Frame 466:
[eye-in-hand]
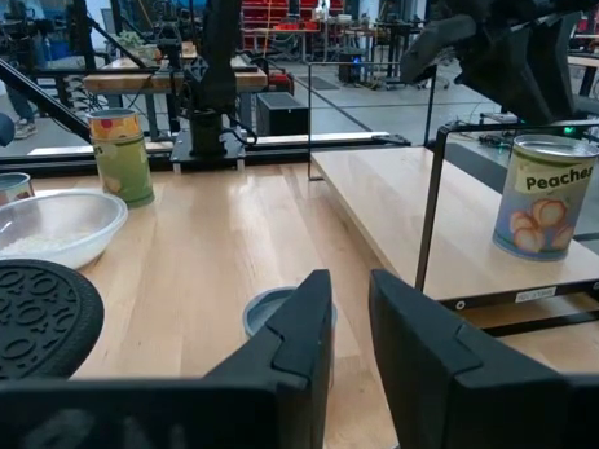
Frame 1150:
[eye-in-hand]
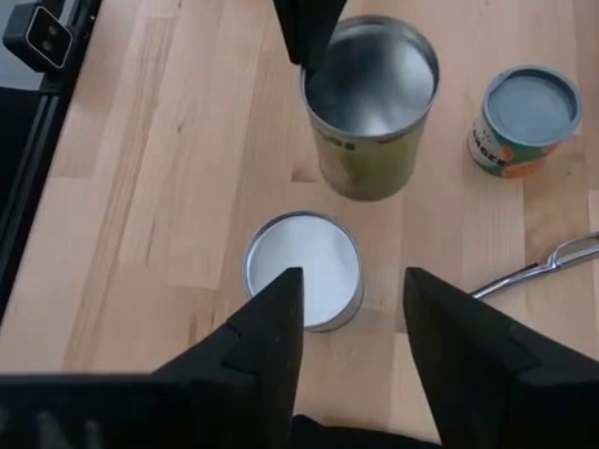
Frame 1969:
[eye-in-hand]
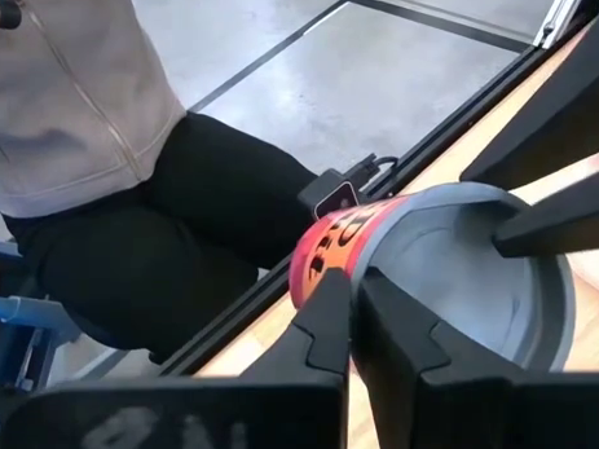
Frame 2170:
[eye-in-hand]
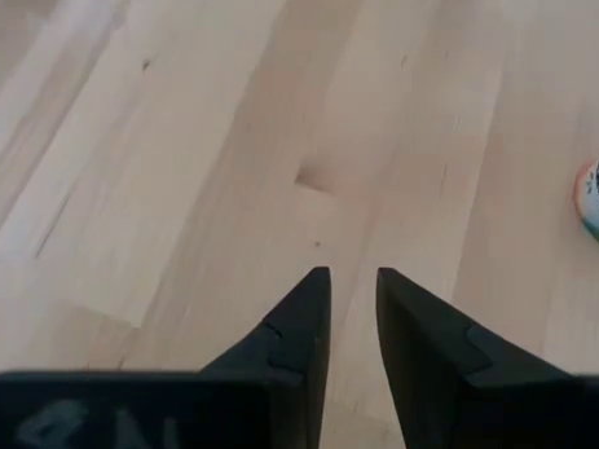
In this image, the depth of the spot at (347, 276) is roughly 21.2 cm.
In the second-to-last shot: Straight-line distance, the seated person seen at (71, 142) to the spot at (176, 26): 246.1 cm.
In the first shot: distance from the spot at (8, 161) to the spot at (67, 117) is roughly 12.0 cm
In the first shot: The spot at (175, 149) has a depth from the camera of 75.0 cm.
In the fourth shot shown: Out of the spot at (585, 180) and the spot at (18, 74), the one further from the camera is the spot at (18, 74).
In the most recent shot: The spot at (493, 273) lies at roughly 20.9 cm from the camera.
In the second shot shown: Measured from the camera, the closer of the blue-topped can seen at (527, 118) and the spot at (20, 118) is the blue-topped can seen at (527, 118).
